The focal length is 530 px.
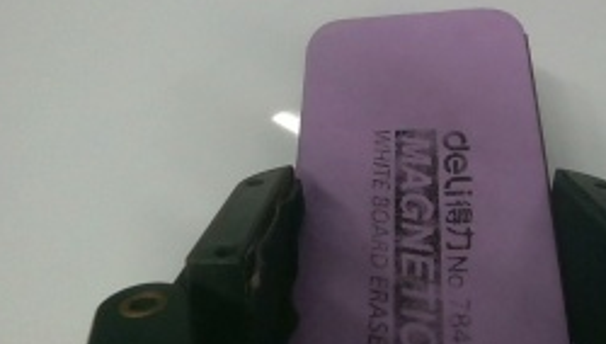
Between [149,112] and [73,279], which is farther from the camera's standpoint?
[149,112]

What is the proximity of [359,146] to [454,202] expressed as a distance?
2.0cm

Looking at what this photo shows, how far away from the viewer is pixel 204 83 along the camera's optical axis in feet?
0.54

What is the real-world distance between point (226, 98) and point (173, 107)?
0.65 inches

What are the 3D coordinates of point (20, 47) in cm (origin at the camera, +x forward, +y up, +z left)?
(19.1, 4.2, 9.4)

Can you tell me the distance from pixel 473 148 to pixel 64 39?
0.501 feet

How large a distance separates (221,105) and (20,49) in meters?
0.08

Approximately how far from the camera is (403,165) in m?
0.09

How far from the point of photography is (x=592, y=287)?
0.236 feet

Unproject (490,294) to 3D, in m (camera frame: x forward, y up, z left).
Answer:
(0.078, -0.019, -0.029)

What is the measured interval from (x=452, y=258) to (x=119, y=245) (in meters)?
0.10

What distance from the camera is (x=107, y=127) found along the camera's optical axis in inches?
6.54

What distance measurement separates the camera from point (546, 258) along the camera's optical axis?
0.08m

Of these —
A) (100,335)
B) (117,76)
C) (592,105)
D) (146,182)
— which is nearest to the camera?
(100,335)

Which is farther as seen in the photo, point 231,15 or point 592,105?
point 231,15

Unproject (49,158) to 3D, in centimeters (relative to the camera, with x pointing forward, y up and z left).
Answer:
(16.6, 0.4, 7.4)

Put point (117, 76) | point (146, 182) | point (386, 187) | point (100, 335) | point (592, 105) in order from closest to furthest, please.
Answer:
point (100, 335) → point (386, 187) → point (592, 105) → point (146, 182) → point (117, 76)

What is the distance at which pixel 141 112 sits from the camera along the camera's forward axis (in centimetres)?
16.6

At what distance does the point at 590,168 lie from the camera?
0.12m

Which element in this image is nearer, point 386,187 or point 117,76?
point 386,187

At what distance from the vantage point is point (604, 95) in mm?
132

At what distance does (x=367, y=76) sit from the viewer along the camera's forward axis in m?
0.10

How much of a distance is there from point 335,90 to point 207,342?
51 mm
